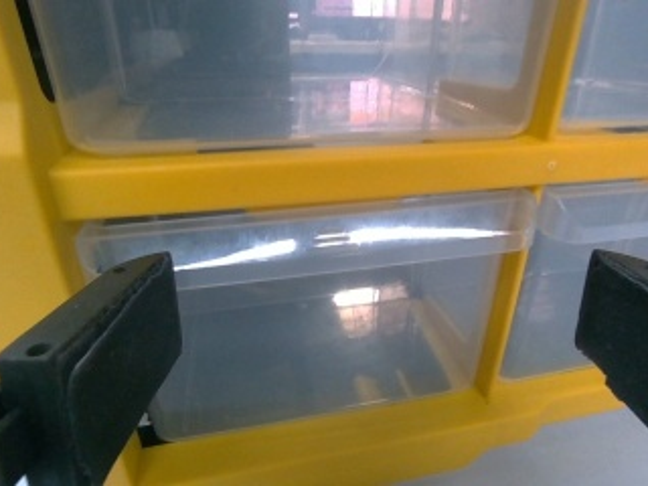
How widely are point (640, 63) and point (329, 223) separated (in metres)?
0.101

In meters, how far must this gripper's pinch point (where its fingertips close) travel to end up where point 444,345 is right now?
0.054

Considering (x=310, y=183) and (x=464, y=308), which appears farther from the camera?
(x=464, y=308)

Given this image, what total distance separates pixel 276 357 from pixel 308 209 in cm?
5.4

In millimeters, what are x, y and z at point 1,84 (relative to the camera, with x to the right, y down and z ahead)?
(-58, -29, 80)

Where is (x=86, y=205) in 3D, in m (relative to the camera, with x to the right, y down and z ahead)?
(-0.050, -0.008, 0.094)

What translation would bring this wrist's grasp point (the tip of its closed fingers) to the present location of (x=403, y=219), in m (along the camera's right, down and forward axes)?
(0.008, -0.014, 0.000)

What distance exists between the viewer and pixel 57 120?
93 mm

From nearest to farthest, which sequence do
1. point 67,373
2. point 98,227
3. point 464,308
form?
point 67,373 → point 98,227 → point 464,308

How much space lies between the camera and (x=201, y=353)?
0.417ft

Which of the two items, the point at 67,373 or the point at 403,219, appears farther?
the point at 403,219

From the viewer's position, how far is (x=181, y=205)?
0.324ft

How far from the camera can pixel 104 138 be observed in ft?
0.314

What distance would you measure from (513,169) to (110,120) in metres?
0.098

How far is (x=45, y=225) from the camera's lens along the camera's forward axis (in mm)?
89

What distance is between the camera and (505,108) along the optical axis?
0.375 ft

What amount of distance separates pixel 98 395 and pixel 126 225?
0.045 m

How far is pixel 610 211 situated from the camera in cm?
12.5

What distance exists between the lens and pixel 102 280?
0.081m

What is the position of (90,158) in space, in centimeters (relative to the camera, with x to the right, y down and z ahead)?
(-5.1, -1.8, 9.6)

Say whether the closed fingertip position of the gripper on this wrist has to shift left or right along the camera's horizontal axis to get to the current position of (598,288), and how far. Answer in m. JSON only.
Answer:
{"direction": "right", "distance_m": 0.035}

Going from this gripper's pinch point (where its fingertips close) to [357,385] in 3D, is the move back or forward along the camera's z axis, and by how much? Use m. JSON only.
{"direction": "forward", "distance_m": 0.036}

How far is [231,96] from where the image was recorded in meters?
0.101

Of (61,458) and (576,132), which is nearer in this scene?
(61,458)

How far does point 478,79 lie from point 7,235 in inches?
4.42

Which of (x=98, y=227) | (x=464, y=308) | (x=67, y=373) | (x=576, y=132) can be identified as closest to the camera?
(x=67, y=373)

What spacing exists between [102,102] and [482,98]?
0.298ft
